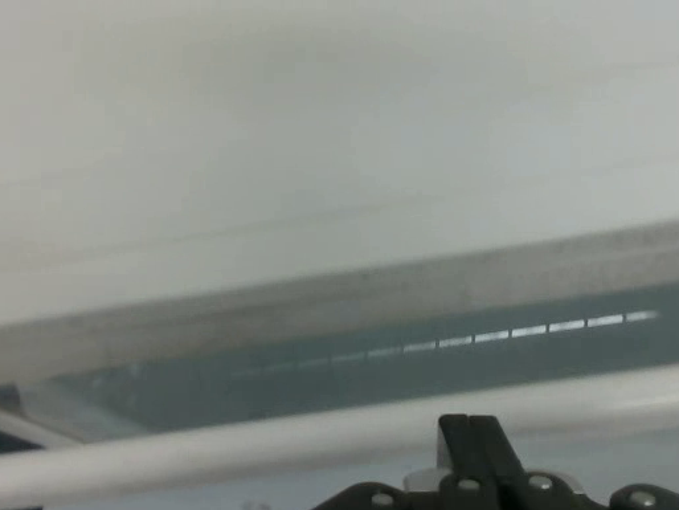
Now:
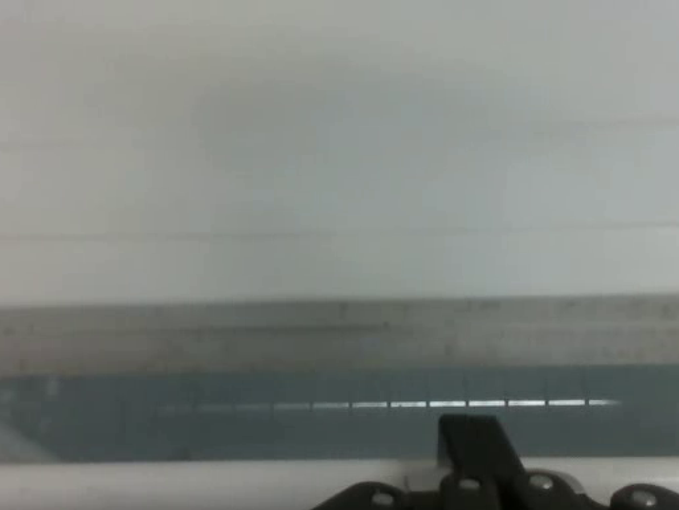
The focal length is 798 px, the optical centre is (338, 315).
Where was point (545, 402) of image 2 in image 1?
[585, 322]
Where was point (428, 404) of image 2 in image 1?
[474, 339]
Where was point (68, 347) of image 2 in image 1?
[143, 338]
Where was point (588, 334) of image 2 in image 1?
[584, 268]
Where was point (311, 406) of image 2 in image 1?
[366, 354]
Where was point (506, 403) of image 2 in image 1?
[547, 328]
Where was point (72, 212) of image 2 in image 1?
[129, 225]
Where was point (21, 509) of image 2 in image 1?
[127, 474]
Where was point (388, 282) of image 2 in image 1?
[401, 249]
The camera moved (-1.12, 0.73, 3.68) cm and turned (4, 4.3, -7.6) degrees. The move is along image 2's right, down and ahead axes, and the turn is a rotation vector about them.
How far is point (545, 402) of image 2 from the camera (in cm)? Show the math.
Same point in image 1: (585, 322)
Lens distortion: small
Without the rotation = (585, 322) rotated by (-4, -4.3, 7.6) degrees = (515, 405)
Parallax in x = 515 - 545 = -30 px
Pixels from centre = 515 - 338 = 177 px
Depth = (focal length * move right - pixels from centre * move ahead) / parallax = (798 * (-1.12) - 177 * 3.68) / (-30) = (-893.76 - 651.36) / (-30) = -1545.12 / (-30) = 51.5 cm
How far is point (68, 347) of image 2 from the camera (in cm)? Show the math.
Same point in image 1: (143, 338)
Lens distortion: small
Without the rotation = (143, 338) rotated by (-4, -4.3, 7.6) degrees = (72, 364)
Parallax in y = 364 - 347 = 17 px
Pixels from centre = 364 - 315 = 49 px
Depth = (focal length * move down - pixels from centre * move ahead) / parallax = (798 * 0.73 - 49 * 3.68) / 17 = (582.54 - 180.32) / 17 = 402.22 / 17 = 23.7 cm
